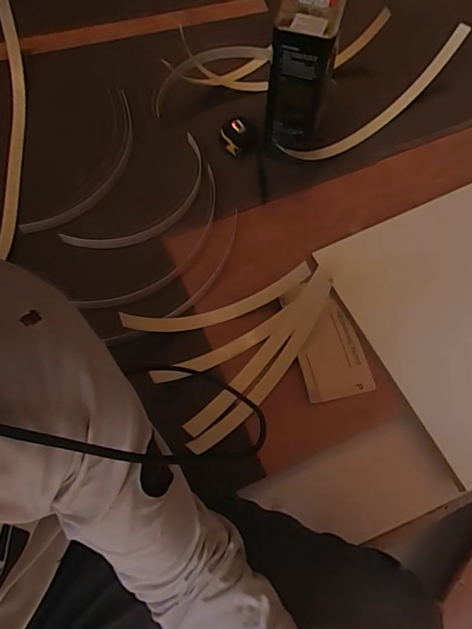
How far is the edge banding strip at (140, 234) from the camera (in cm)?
81.1
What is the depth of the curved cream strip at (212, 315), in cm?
69.9
